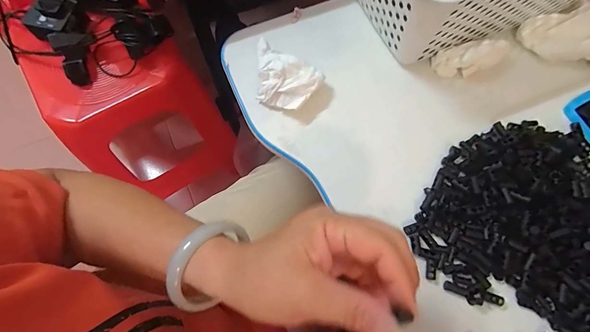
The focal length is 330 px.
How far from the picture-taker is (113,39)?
619 millimetres

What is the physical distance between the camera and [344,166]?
0.36 m

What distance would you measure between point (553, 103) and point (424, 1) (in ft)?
0.70

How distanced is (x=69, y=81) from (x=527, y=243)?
739 millimetres

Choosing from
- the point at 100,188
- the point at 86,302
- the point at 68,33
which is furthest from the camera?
the point at 68,33

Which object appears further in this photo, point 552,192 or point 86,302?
point 552,192

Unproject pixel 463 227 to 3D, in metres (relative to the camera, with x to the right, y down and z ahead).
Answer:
(0.167, 0.061, 0.327)

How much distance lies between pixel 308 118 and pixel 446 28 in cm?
17.1

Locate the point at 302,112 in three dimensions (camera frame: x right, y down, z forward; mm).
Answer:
(8, -61, 375)

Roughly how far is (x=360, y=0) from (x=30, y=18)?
59.3cm

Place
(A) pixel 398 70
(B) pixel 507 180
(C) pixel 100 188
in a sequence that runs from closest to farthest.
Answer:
(C) pixel 100 188 → (B) pixel 507 180 → (A) pixel 398 70

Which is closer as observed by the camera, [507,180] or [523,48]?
[507,180]

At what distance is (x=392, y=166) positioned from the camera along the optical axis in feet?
1.17

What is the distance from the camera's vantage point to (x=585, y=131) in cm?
37.0

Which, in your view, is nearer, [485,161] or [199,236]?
[199,236]

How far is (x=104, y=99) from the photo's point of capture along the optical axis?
23.57 inches

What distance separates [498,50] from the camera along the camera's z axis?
37.7 cm

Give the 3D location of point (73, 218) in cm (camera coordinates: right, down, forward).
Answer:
(-18.2, 4.3, 27.2)

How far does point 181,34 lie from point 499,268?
125.7cm

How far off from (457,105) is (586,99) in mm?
156

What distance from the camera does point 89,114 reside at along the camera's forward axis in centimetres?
59.1

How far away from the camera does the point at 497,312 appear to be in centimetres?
30.5

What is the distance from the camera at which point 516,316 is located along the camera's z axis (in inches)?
11.94
